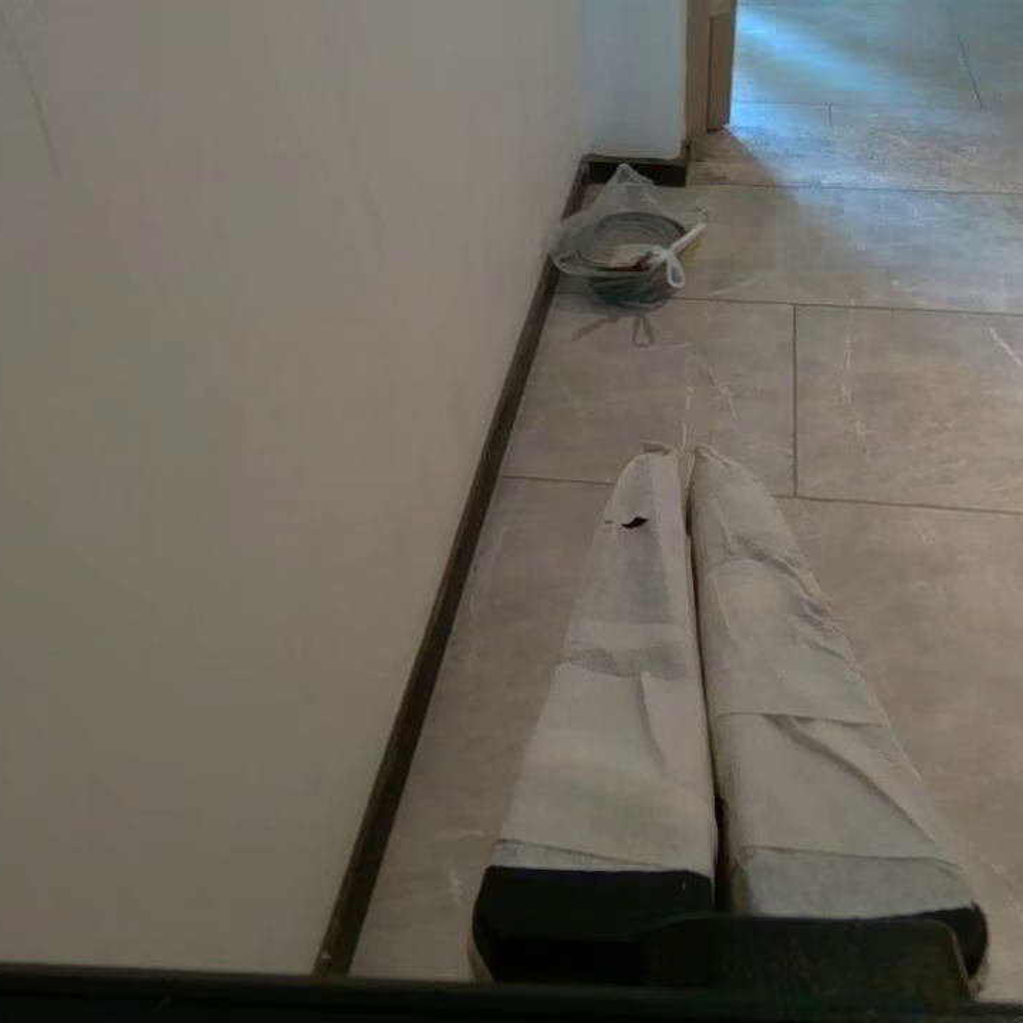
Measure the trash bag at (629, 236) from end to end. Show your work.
Real size ≈ 17.9 cm
Endpoints: (595, 294), (657, 192)
Size in the image = √((657 - 595)² + (294 - 192)²) = 119 px
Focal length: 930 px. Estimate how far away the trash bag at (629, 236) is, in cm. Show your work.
Distance from the camera = focal length · real size / size in the image = 930 · 17.9 / 119 = 139.9 cm
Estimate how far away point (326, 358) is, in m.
0.67
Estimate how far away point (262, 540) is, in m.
0.59
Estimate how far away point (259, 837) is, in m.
0.62
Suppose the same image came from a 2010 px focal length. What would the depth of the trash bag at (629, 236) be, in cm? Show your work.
Distance from the camera = focal length · real size / size in the image = 2010 · 17.9 / 119 = 302.3 cm
